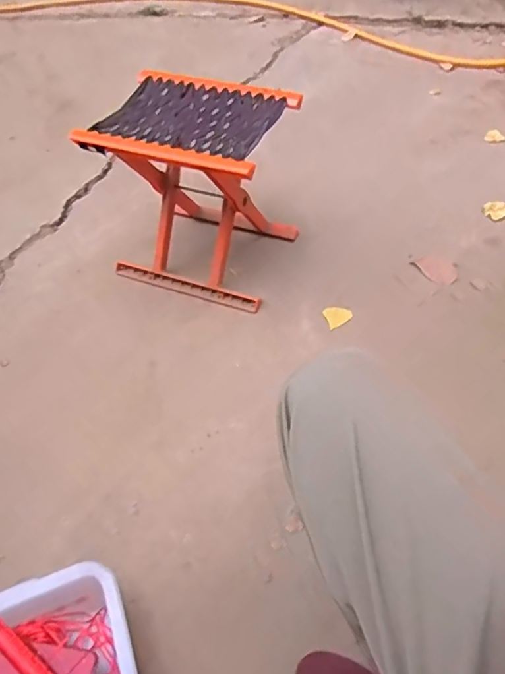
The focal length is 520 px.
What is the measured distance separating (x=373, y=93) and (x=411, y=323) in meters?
0.956

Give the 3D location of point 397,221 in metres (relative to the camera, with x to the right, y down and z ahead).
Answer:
(0.333, -0.265, 1.191)

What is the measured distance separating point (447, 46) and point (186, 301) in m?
1.493

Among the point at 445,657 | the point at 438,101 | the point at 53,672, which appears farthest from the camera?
the point at 438,101

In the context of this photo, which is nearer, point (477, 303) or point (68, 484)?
point (68, 484)

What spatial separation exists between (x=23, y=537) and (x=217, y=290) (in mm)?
552

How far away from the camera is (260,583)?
702mm

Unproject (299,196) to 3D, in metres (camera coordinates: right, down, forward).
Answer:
(0.114, -0.341, 1.260)

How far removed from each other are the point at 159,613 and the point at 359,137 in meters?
1.266

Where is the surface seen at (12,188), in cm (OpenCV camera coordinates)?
(-62.4, -38.4, 135.1)

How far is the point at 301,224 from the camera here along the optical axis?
120.4 centimetres

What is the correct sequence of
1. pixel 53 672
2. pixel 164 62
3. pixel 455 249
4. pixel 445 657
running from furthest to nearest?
pixel 164 62 > pixel 455 249 > pixel 53 672 > pixel 445 657

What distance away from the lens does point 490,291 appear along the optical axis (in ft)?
3.425

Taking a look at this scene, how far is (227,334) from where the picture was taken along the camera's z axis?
996 mm

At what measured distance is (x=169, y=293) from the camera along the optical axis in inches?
41.98

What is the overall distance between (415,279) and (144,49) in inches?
54.36

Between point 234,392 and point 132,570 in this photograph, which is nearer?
point 132,570

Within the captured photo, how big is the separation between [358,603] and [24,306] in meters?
0.903

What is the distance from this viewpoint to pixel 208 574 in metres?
0.714

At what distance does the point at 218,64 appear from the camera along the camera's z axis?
5.820 feet

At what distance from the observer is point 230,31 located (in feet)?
6.248

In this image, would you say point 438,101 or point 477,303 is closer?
point 477,303

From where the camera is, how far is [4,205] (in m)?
1.305
